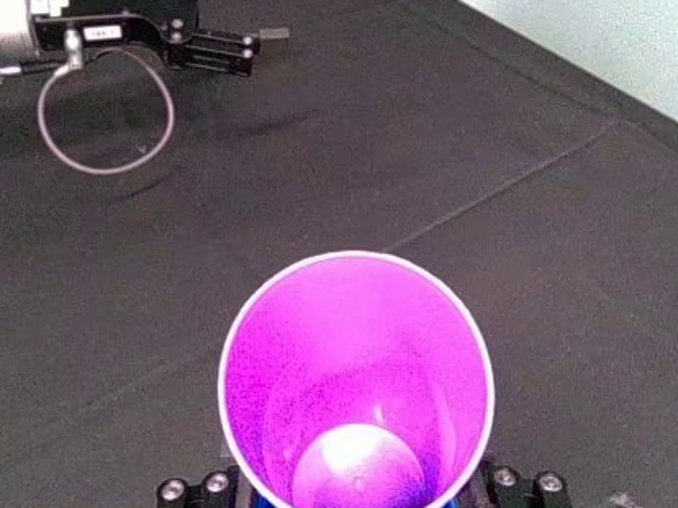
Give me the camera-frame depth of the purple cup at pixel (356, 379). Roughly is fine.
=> around 19 cm
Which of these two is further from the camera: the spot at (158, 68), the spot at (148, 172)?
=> the spot at (158, 68)
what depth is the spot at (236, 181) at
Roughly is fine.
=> around 45 cm
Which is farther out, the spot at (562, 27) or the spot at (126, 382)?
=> the spot at (562, 27)
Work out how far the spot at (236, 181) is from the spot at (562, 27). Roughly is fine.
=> around 63 cm
